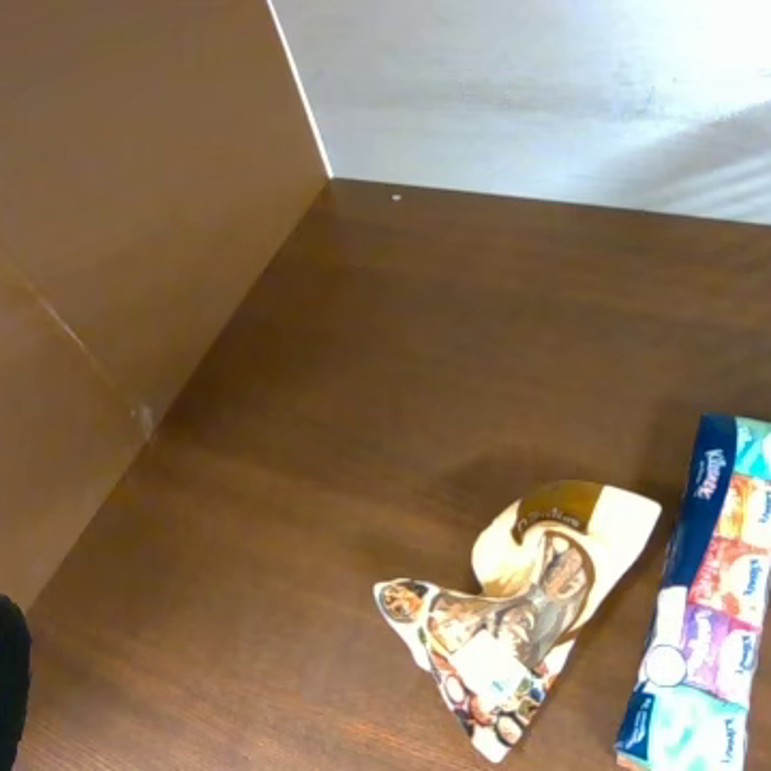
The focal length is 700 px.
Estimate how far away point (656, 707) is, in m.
0.43
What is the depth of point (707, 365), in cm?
64.4
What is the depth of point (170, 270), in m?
0.70
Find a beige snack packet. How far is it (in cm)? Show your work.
Position in the image: (489, 641)
Edges: (433, 675), (655, 522)
Size in pixels = sqrt((655 - 433)**2 + (675 - 522)**2) = 270 px
True size ~ 19.7 cm
Depth = focal length * true size / size in pixels = 700 * 19.7 / 270 = 51.1 cm
